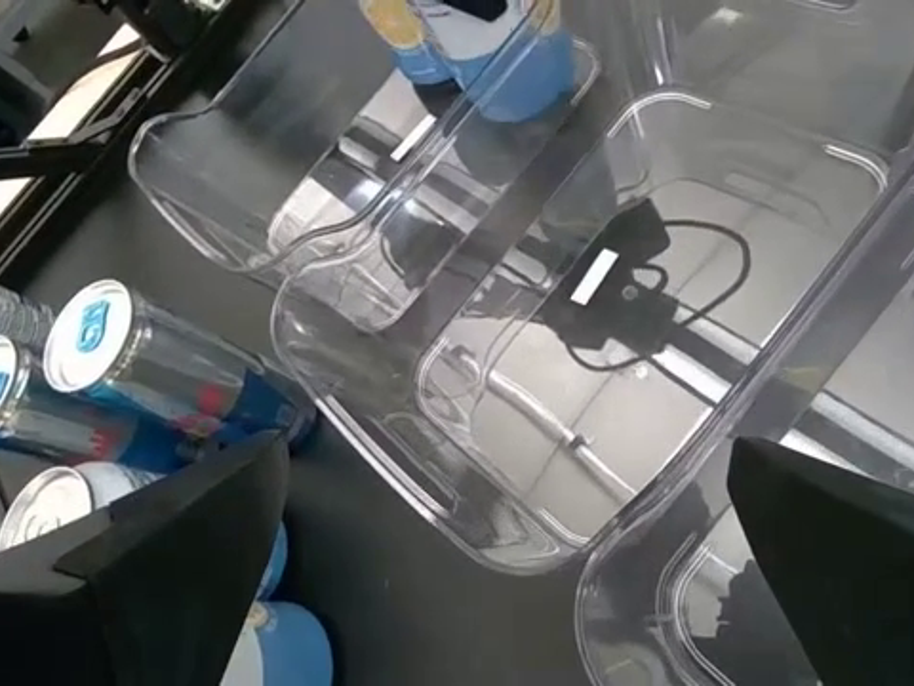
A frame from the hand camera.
With respect to the fingers, the silver-topped soda can at (132, 359) is located on the left.
The along-axis distance from the fingertips to the silver-topped soda can at (132, 359) works out to 5.9 in.
